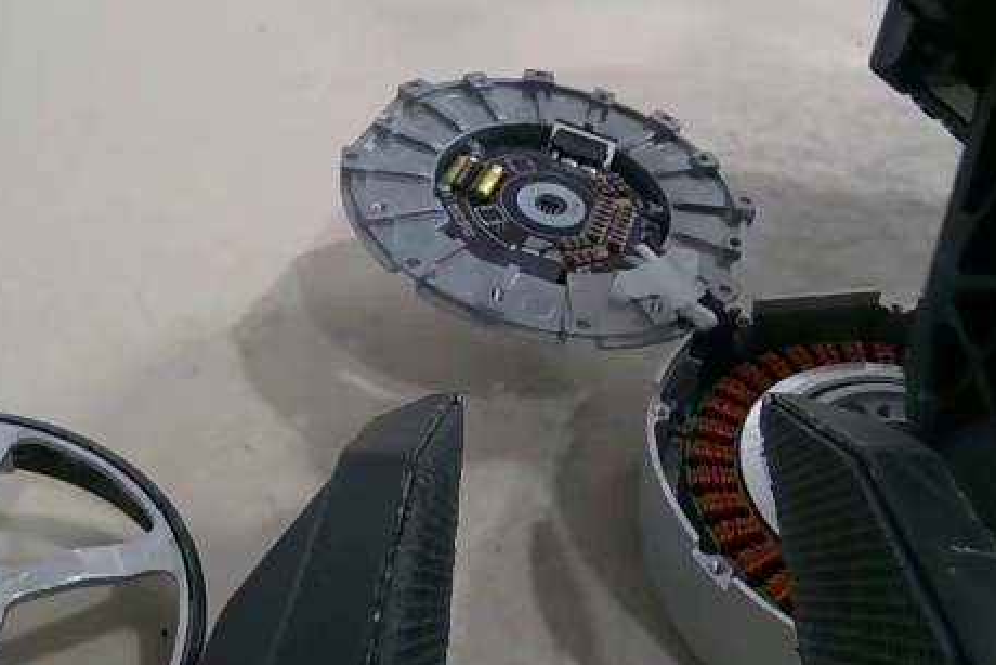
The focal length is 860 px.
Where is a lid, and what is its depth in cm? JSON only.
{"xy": [551, 213], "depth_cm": 17.8}
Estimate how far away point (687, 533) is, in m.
0.125
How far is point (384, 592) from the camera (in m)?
0.066
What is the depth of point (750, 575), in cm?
12.8
